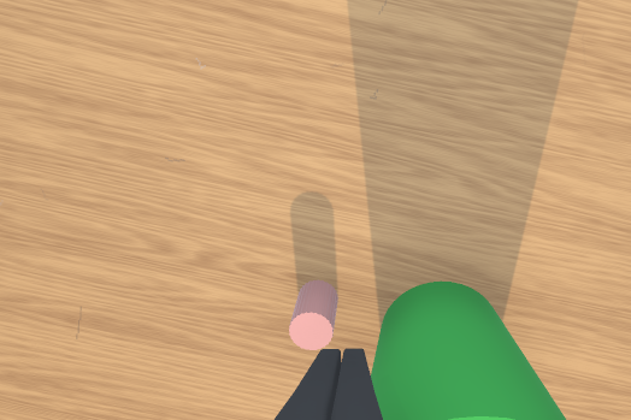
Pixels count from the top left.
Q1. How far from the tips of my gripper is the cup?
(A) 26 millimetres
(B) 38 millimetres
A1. (B) 38 millimetres

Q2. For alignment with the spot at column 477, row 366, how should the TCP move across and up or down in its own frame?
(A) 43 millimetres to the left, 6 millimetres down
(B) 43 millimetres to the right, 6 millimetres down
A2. (B) 43 millimetres to the right, 6 millimetres down

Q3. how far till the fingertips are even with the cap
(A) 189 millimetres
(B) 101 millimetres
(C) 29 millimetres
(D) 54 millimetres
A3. (D) 54 millimetres

